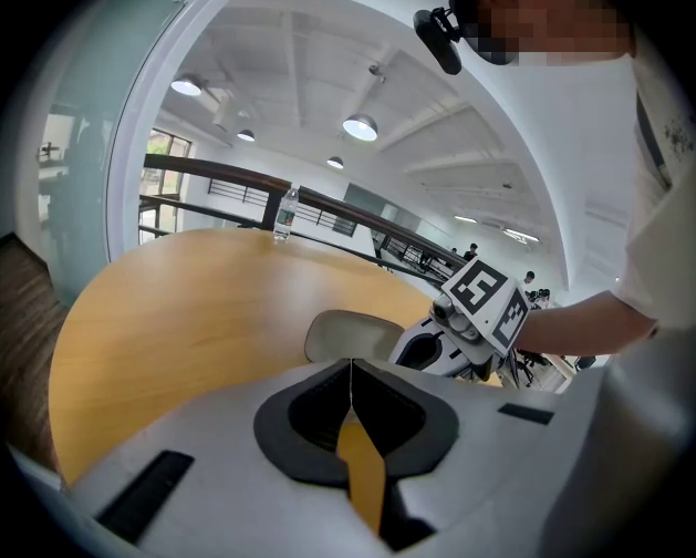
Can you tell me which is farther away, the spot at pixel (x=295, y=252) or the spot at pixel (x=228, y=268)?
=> The spot at pixel (x=295, y=252)
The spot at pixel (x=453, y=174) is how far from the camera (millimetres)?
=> 3913 mm
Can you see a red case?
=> No
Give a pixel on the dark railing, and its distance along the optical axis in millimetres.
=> (x=217, y=173), 566 mm
